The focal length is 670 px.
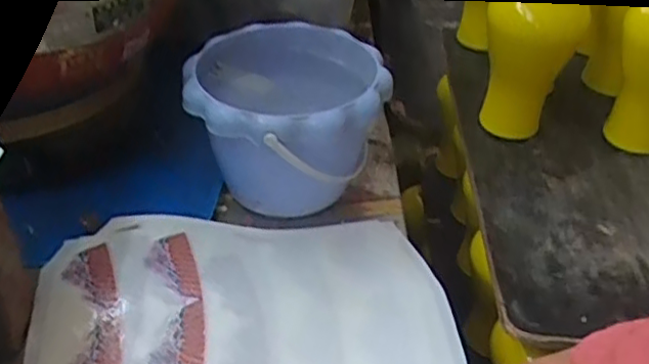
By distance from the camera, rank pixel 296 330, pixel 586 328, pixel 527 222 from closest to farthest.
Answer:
pixel 296 330
pixel 586 328
pixel 527 222

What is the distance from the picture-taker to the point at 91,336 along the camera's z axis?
44.7 cm

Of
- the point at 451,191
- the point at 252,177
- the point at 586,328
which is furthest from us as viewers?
the point at 451,191

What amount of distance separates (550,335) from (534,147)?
0.322 meters

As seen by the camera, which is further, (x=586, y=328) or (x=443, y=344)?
(x=586, y=328)

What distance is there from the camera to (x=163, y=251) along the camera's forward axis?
19.34 inches

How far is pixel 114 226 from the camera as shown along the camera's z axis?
513 millimetres

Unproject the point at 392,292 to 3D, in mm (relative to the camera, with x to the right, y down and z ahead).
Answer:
(50, 81, 491)

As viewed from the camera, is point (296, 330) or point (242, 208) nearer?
point (296, 330)

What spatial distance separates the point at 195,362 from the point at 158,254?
9.3cm

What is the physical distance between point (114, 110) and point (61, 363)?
0.214 metres

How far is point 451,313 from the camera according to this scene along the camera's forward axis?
47.7 cm

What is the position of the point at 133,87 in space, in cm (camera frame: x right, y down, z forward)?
(-15.9, -7.9, 55.7)

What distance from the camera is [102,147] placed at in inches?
22.26

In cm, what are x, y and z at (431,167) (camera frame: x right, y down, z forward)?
(19.1, -2.7, 119.8)

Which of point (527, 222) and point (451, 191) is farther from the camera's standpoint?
point (451, 191)

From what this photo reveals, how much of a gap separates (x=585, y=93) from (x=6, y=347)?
2.586 feet

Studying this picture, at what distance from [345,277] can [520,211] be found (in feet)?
0.952

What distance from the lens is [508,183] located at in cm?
73.7

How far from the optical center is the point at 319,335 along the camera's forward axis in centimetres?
45.6

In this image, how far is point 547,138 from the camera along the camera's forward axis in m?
0.820

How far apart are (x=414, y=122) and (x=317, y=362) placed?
0.889 metres

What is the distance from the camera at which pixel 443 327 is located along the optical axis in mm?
467
